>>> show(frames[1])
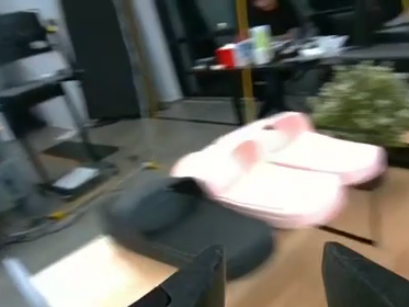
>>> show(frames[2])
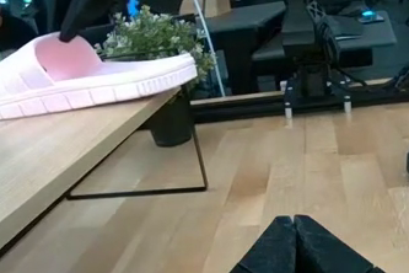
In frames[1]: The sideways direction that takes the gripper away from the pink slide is left.
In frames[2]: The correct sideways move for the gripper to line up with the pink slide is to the left.
